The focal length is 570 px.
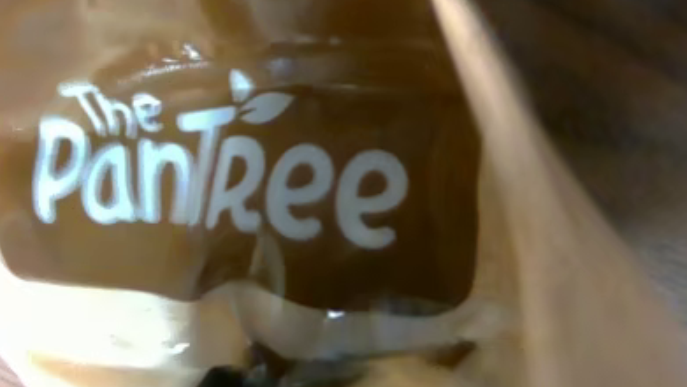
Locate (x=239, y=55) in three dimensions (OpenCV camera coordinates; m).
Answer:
(-0.016, -0.021, 0.087)

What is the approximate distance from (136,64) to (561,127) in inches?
2.71

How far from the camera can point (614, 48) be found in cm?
8.3

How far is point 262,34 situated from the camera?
8.6 centimetres

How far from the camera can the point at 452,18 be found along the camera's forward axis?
8.3 centimetres

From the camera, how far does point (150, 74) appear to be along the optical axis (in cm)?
9.1

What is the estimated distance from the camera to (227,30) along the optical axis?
0.086 metres

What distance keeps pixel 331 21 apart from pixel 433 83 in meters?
0.018

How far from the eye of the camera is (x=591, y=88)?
8.6 centimetres

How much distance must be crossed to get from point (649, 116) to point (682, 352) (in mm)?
45

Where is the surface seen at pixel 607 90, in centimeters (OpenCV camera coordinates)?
(3.9, -1.5, 8.6)

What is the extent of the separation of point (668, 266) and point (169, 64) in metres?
0.089

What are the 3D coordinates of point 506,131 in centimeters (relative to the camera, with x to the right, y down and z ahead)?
(2.5, -1.0, 8.8)

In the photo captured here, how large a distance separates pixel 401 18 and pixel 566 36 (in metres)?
0.024

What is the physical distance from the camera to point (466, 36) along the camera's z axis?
8.4 cm

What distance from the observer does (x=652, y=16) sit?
0.080 meters

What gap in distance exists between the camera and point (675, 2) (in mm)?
78
